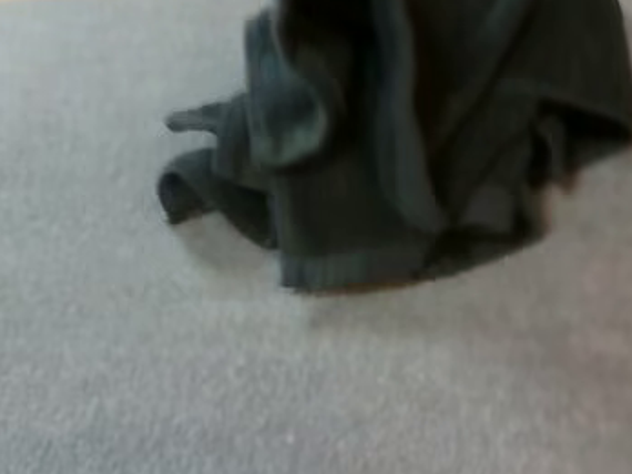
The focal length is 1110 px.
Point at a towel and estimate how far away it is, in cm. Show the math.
Pixel: (421, 101)
Endpoints: (246, 86), (625, 142)
Apparent size = sqrt((625 - 246)^2 + (142 - 86)^2) = 383 px
Actual size: about 18.5 cm
Depth = focal length * actual size / apparent size = 1110 * 18.5 / 383 = 53.6 cm
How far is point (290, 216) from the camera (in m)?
0.531
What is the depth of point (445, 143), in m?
0.501
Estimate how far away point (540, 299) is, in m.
0.497
